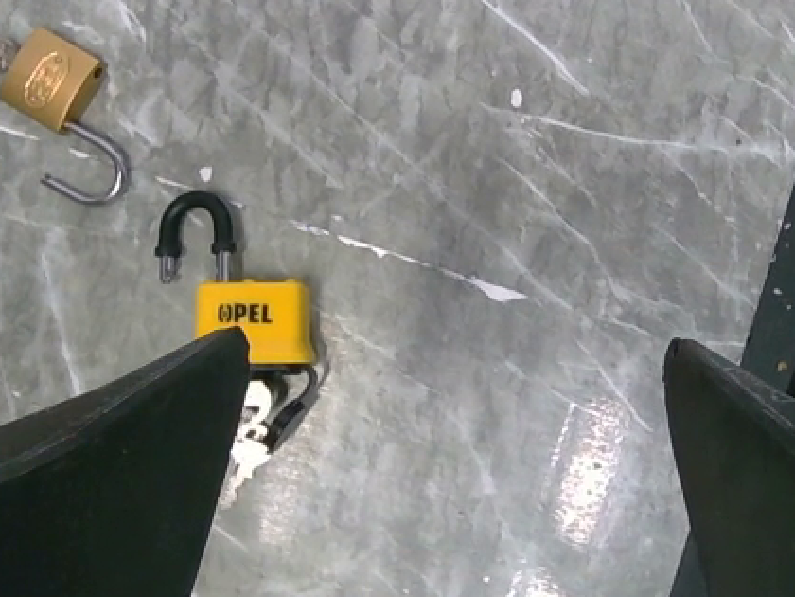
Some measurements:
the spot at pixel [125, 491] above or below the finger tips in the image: below
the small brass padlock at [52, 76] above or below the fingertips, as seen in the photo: above
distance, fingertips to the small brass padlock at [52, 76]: 26.4 cm
